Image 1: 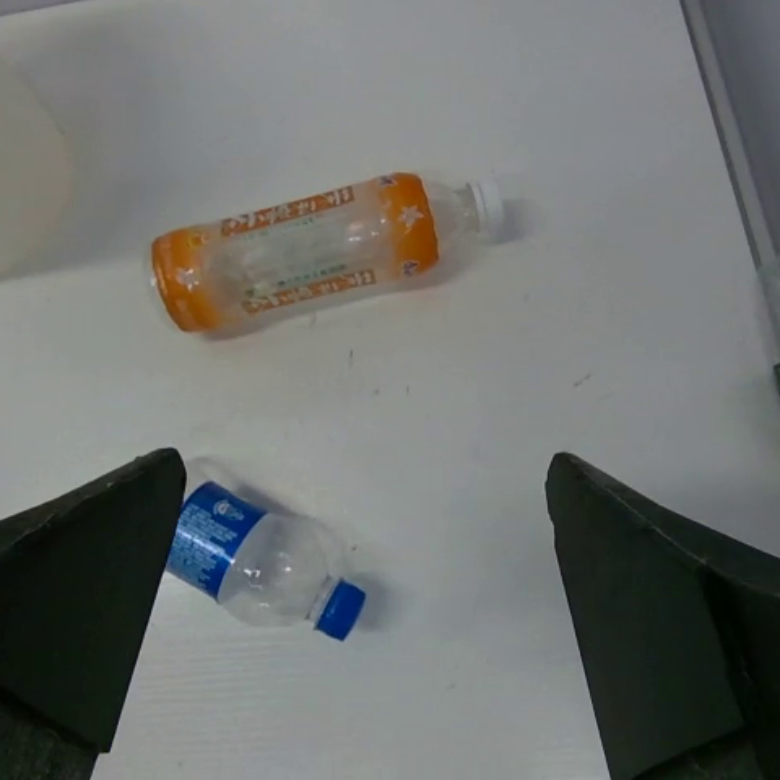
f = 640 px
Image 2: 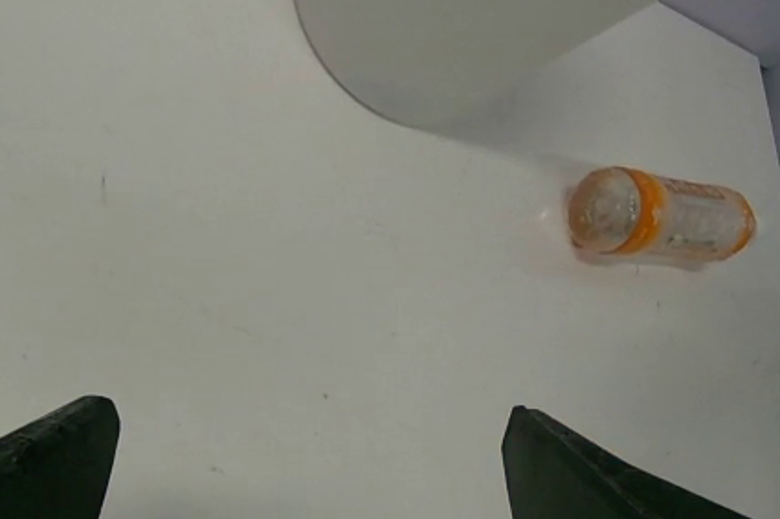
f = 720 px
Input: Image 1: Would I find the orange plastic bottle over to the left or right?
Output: Left.
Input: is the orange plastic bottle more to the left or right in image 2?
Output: Right.
